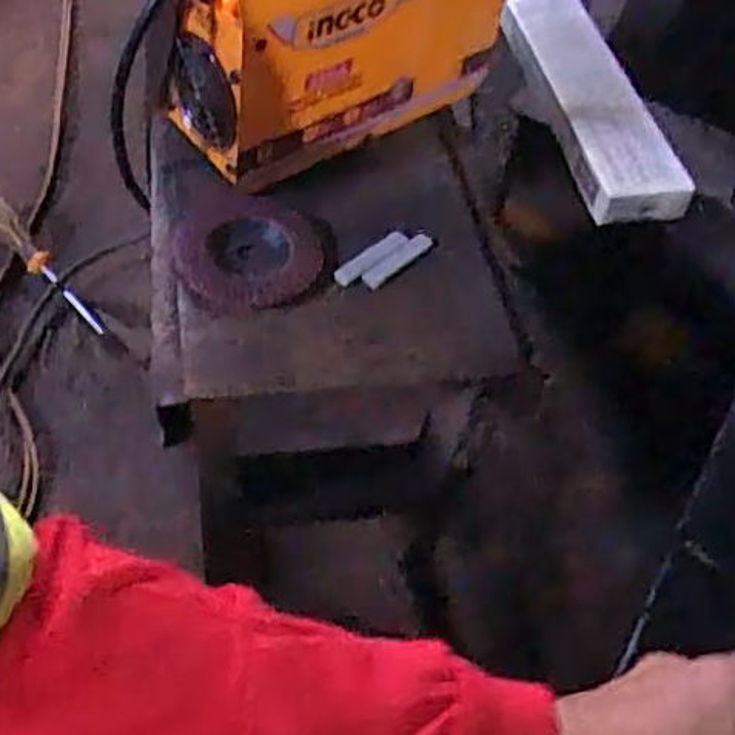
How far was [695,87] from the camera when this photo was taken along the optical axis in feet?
3.521

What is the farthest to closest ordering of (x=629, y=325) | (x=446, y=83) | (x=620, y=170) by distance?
(x=629, y=325) → (x=620, y=170) → (x=446, y=83)

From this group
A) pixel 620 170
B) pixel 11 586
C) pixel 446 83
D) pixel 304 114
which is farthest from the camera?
pixel 620 170

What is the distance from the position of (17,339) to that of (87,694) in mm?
666

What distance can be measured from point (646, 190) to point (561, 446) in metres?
0.264

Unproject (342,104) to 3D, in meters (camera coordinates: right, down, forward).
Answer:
(-0.018, -0.190, 0.660)

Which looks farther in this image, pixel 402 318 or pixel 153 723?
pixel 402 318

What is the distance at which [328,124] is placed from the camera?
0.667 m

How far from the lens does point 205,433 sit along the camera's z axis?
715 mm

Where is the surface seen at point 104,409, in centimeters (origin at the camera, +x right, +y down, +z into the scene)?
(-26.5, 4.0, 93.7)

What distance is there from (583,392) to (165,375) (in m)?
0.474

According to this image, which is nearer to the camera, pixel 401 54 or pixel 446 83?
pixel 401 54

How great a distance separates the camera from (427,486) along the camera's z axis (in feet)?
2.419

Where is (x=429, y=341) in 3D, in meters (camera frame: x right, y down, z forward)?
(0.038, -0.018, 0.596)

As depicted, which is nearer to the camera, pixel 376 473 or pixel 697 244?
pixel 376 473

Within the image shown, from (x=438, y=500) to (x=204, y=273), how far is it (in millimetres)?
263

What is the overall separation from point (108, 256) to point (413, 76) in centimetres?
41.3

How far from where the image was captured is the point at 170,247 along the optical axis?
62.7 cm

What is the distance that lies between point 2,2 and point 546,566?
890 millimetres

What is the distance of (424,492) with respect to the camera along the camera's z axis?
2.427ft

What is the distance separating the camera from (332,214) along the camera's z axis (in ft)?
2.166

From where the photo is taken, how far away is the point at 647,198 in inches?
31.12

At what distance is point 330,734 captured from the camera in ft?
1.093
